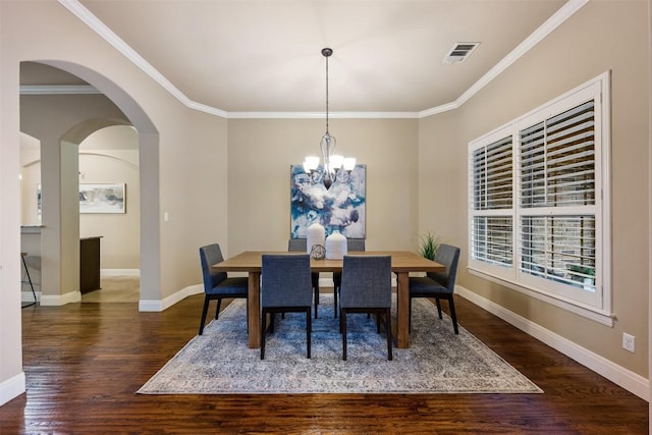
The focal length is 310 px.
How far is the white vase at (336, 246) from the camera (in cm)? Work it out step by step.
Opposite edges: (336, 230), (336, 259)
Actual span ≈ 29.6 cm
Apparent span = 259 - 230 = 29 px
Distance from the camera = focal length * actual span / apparent span = 310 * 29.6 / 29 = 316.4 cm
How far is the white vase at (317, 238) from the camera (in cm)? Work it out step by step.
Opposite edges: (309, 225), (310, 253)
Actual span ≈ 29.1 cm
Apparent span = sqrt((310 - 309)^2 + (253 - 225)^2) = 28 px
Distance from the camera = focal length * actual span / apparent span = 310 * 29.1 / 28 = 322.2 cm
